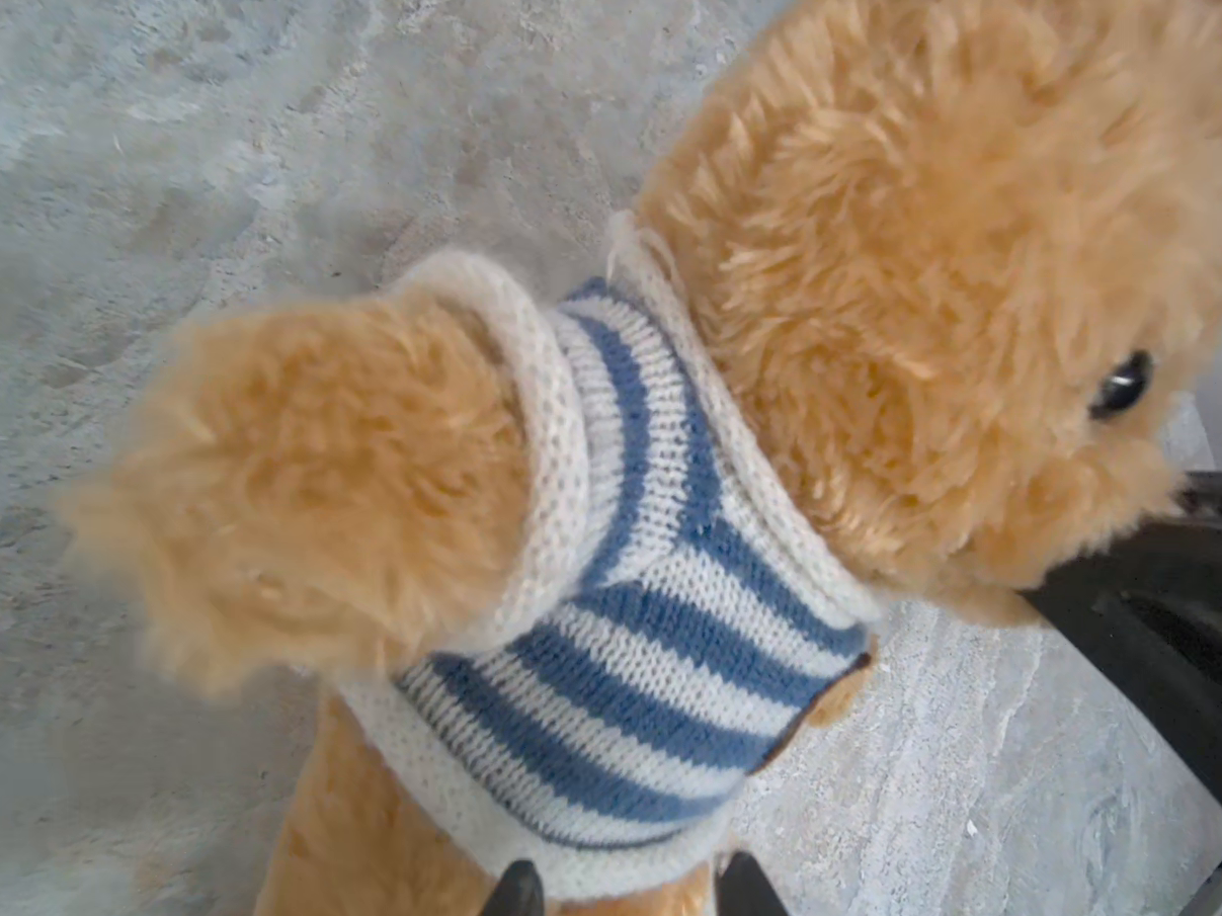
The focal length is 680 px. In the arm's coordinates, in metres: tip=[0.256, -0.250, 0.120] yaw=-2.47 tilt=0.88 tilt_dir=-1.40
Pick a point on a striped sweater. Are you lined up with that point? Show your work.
Striped sweater: pixel (577, 739)
Spot straight below the gripper: (545, 862)
Offset right in the picture ~ 0.000 m
Offset up in the picture ~ 0.019 m
Picture right, in the arm's axes = (cos(yaw), sin(yaw)) = (cos(-2.47), sin(-2.47)) = (-0.783, -0.622)
Picture up, in the arm's axes = (-sin(yaw), cos(yaw)) = (0.622, -0.783)
Move = offset right * picture right + offset up * picture up = 0.000 * (-0.783, -0.622) + 0.019 * (0.622, -0.783) = (0.012, -0.015) m
Goal = tip + move = (0.256, -0.250) + (0.012, -0.015) = (0.268, -0.265) m
Distance to move = sqrt(0.012**2 + (-0.015)**2) = 0.019 m
Lined up (within 0.02 m)? 0.019 < 0.02, so yes
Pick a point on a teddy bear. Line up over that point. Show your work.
Teddy bear: pixel (577, 528)
Spot straight below the gripper: (545, 862)
Offset right in the picture ~ -0.014 m, ignoring height (the point only appears right of the landing spot because of the viewpoint)
Offset up in the picture ~ 0.045 m
Picture right, in the arm's axes = (cos(yaw), sin(yaw)) = (cos(-2.47), sin(-2.47)) = (-0.783, -0.622)
Picture up, in the arm's axes = (-sin(yaw), cos(yaw)) = (0.622, -0.783)
Move = offset right * picture right + offset up * picture up = -0.014 * (-0.783, -0.622) + 0.045 * (0.622, -0.783) = (0.039, -0.027) m
Goal = tip + move = (0.256, -0.250) + (0.039, -0.027) = (0.295, -0.277) m
Distance to move = sqrt(0.039**2 + (-0.027)**2) = 0.047 m
Lined up before the move (within 0.02 m)? 0.047 >= 0.02, so no
